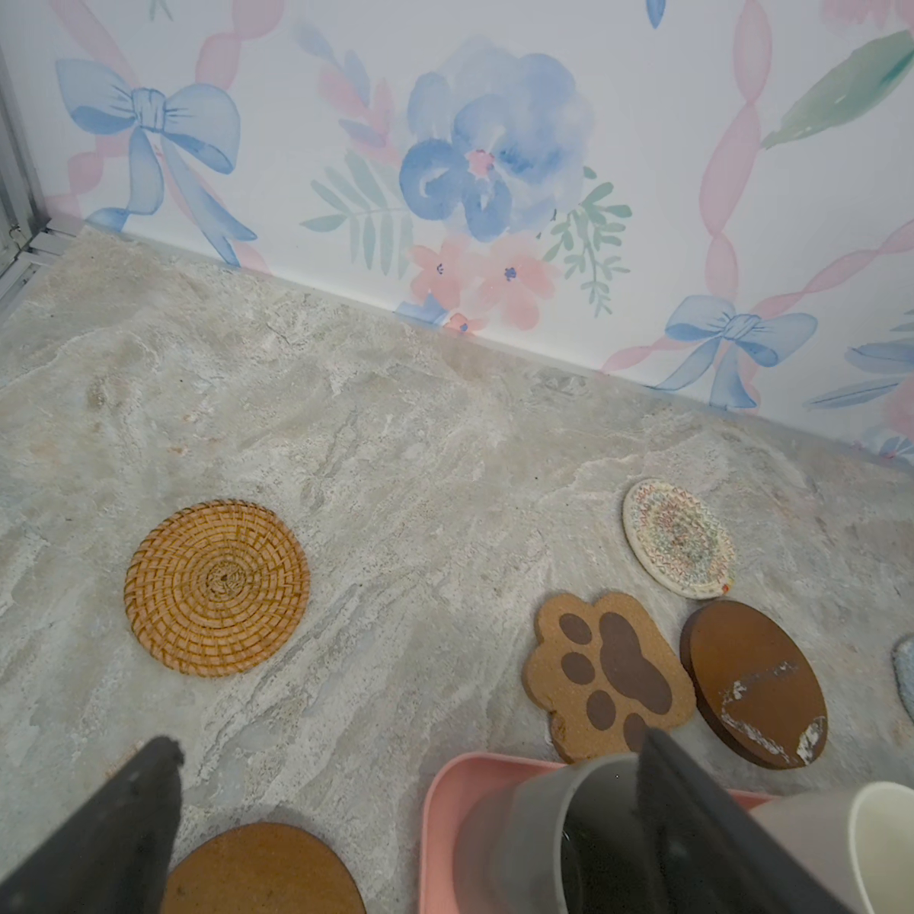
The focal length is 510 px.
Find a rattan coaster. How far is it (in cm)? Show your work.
Position in the image: (215, 592)
Opposite edges: (160, 524), (273, 653)
Span in pixels = √((273 - 160)² + (653 - 524)²) = 171 px
Real span ≈ 10.3 cm
Distance from the camera = focal length · real span / span in pixels = 510 · 10.3 / 171 = 30.7 cm
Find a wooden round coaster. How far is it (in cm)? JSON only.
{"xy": [759, 693], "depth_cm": 35.6}
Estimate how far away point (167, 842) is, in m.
0.089
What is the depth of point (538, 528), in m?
0.398
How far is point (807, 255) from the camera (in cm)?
44.7
